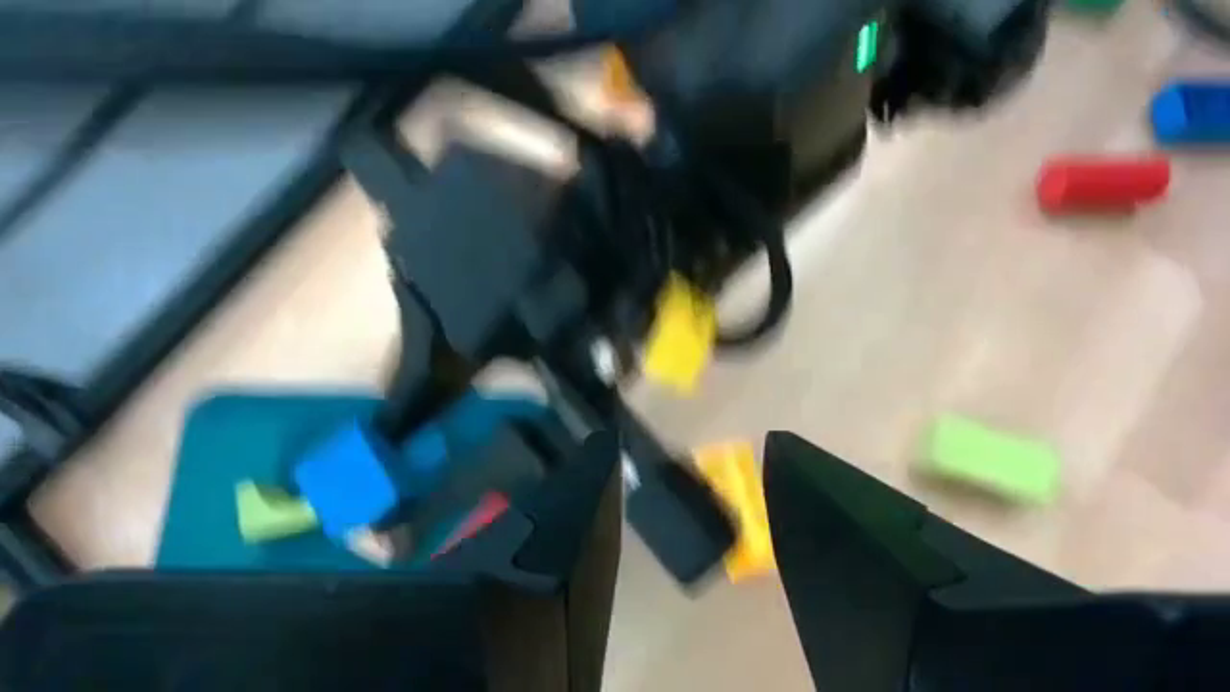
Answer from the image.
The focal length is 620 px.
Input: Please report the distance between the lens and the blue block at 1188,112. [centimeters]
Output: Roughly 37.7 cm.
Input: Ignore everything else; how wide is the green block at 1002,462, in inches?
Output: 1.2 in wide.
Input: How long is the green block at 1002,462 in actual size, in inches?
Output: It's about 2.6 in long.
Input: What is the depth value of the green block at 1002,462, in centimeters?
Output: I'd estimate 31.9 cm.
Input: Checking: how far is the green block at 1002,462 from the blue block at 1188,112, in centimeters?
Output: Best guess: 26.0 cm.
